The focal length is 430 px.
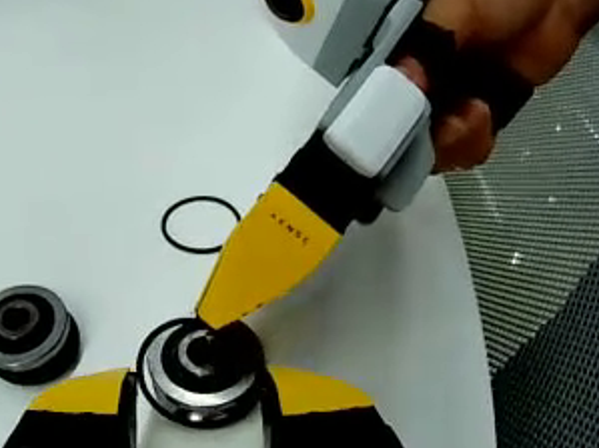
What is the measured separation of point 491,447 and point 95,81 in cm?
40.7

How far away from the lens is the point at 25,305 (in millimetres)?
141

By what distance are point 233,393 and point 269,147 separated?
18.6cm

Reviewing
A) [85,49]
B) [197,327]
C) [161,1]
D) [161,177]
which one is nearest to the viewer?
[197,327]

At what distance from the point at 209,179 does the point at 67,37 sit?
378 millimetres

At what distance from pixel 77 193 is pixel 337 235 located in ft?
0.577

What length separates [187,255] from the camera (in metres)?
0.204

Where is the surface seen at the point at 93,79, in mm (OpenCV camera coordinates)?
(-192, -137, 350)

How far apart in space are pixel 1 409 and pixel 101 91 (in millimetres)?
292

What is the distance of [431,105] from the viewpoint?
0.152 metres

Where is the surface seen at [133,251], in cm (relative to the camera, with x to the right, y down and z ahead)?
(-8.2, 1.5, 20.1)

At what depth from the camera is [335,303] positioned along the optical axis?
0.194 metres

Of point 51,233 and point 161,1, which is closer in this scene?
point 51,233

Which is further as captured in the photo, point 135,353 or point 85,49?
point 85,49

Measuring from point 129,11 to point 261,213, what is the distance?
59.0cm

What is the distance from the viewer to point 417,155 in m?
0.144

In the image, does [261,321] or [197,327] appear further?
[261,321]

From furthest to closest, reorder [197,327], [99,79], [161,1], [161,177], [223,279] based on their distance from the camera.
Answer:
[161,1] → [99,79] → [161,177] → [197,327] → [223,279]

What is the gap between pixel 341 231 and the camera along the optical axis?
12.9 cm

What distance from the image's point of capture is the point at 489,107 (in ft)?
0.575

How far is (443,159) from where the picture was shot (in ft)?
0.569

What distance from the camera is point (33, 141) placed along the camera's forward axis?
26.4 cm

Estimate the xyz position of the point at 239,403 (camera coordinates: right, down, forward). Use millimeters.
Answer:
(-18, 62, 138)
